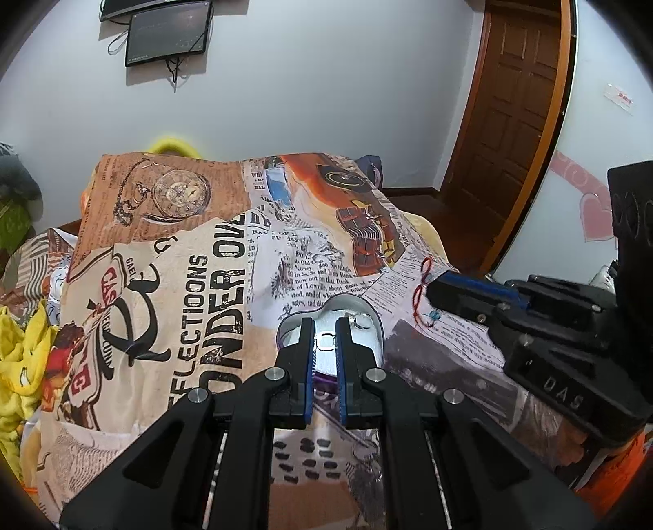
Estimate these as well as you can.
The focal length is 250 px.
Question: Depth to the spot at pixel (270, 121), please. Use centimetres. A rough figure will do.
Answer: About 117 cm.

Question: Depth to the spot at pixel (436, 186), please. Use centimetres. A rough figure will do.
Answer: About 206 cm.

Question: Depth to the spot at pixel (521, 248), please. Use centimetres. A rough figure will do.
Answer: About 95 cm.

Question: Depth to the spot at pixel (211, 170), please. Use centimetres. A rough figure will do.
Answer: About 60 cm.

